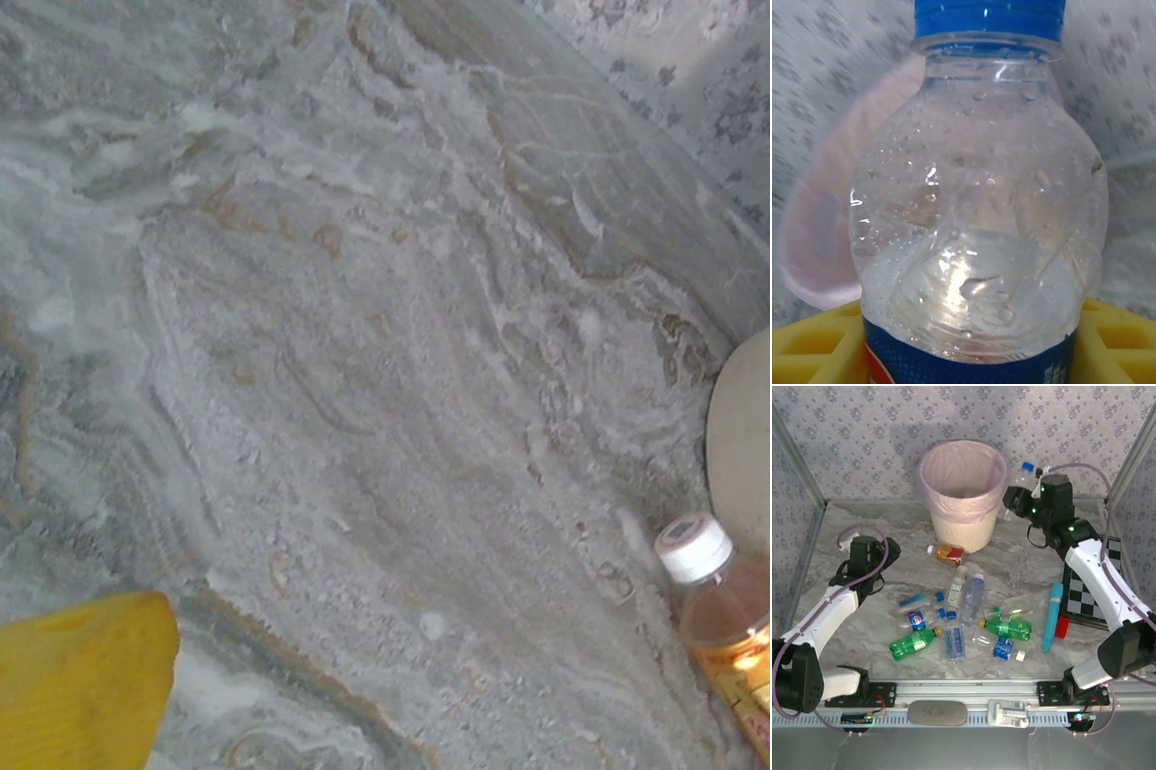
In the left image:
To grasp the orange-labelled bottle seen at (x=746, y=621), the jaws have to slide right.
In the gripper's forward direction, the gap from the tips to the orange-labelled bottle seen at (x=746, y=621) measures 13 centimeters.
